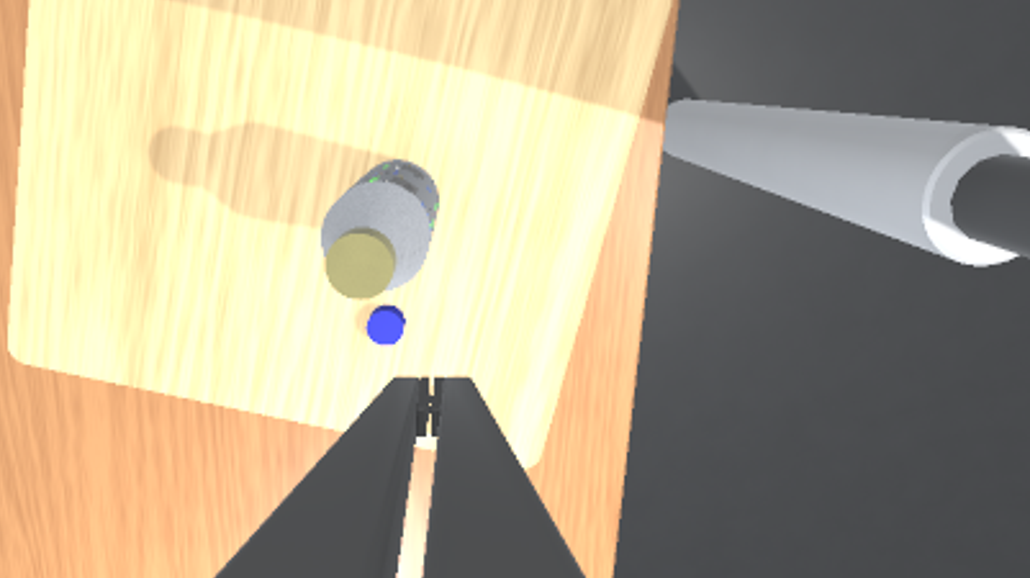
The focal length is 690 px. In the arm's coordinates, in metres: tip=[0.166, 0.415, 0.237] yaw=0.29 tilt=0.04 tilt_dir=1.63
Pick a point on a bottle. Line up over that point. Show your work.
Bottle: pixel (386, 217)
Spot straight below the gripper: (456, 188)
Gap right in the picture ~ -0.030 m
Gap up in the picture ~ 0.008 m, ignoring height (the point only appears below the landing spot because of the viewpoint)
Picture right, in the arm's axes = (cos(yaw), sin(yaw)) = (cos(0.29), sin(0.29)) = (0.958, 0.286)
Picture up, in the arm's axes = (-sin(yaw), cos(yaw)) = (-0.286, 0.958)
Move = gap right * picture right + gap up * picture up = -0.030 * (0.958, 0.286) + 0.008 * (-0.286, 0.958) = (-0.031, -0.001) m
New position = tip + move = (0.166, 0.415) + (-0.031, -0.001) = (0.135, 0.414) m
Length of the move = sqrt((-0.031)**2 + (-0.001)**2) = 0.031 m
Already lined up (within 0.02 m)? 0.031 >= 0.02, so no
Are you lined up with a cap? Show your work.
Cap: pixel (386, 324)
Spot straight below the gripper: (456, 188)
Gap right in the picture ~ -0.048 m
Gap up in the picture ~ -0.092 m
Picture right, in the arm's axes = (cos(yaw), sin(yaw)) = (cos(0.29), sin(0.29)) = (0.958, 0.286)
Picture up, in the arm's axes = (-sin(yaw), cos(yaw)) = (-0.286, 0.958)
Move = gap right * picture right + gap up * picture up = -0.048 * (0.958, 0.286) + (-0.092) * (-0.286, 0.958) = (-0.020, -0.102) m
New position = tip + move = (0.166, 0.415) + (-0.020, -0.102) = (0.146, 0.313) m
Length of the move = sqrt((-0.020)**2 + (-0.102)**2) = 0.104 m
Lined up (within 0.02 m)? 0.104 >= 0.02, so no
